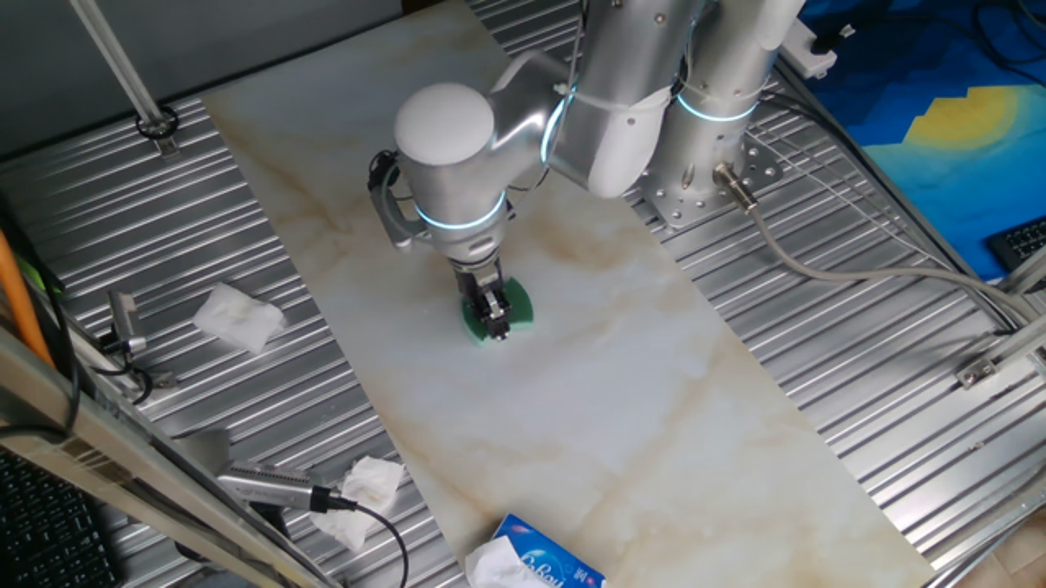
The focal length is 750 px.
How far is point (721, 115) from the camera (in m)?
1.069
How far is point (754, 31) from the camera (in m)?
0.932
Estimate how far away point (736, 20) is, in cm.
93.2
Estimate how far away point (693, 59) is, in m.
1.023
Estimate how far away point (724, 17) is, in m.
0.943
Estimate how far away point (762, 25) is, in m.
0.915
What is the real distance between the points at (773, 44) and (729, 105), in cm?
10.7
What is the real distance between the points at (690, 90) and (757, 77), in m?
0.092
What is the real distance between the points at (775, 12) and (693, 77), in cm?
16.7
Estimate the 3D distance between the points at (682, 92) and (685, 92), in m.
0.009
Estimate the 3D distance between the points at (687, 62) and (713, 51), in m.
0.058
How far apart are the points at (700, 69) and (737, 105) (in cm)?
8.1
